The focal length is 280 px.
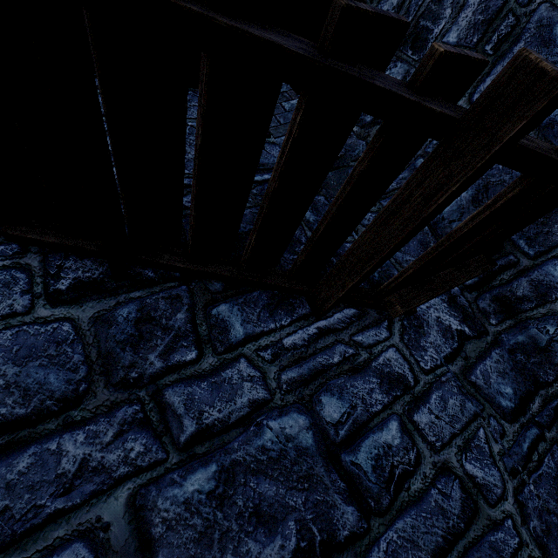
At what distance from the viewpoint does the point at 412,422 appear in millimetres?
2061

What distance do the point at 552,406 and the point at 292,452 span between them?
101 inches

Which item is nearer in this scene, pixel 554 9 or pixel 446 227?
pixel 554 9

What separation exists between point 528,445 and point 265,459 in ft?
7.31

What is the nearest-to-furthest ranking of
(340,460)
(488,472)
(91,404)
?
(91,404) → (340,460) → (488,472)

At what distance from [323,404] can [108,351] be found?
1.42 m

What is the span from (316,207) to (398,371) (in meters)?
1.76

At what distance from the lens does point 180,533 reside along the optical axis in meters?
1.38

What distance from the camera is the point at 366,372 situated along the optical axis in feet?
7.06

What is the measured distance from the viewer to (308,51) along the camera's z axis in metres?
0.95

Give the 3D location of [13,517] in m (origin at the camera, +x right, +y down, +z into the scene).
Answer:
(-1.18, 1.06, 1.24)

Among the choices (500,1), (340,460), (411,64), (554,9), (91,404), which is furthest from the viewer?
(411,64)

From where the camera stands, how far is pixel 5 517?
1229 millimetres

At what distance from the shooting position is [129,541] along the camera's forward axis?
1.31 m

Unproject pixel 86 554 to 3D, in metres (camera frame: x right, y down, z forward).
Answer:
(-0.86, 1.23, 1.25)

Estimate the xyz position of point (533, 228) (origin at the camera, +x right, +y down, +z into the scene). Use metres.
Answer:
(2.41, -0.48, 2.65)

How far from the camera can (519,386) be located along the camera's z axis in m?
2.57

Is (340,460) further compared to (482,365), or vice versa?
(482,365)

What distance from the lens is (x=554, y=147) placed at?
49.9 inches

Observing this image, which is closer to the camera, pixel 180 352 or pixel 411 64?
pixel 180 352

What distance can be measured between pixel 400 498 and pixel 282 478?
801 mm

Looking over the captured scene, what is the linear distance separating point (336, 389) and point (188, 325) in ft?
3.75

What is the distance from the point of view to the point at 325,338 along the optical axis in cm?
219
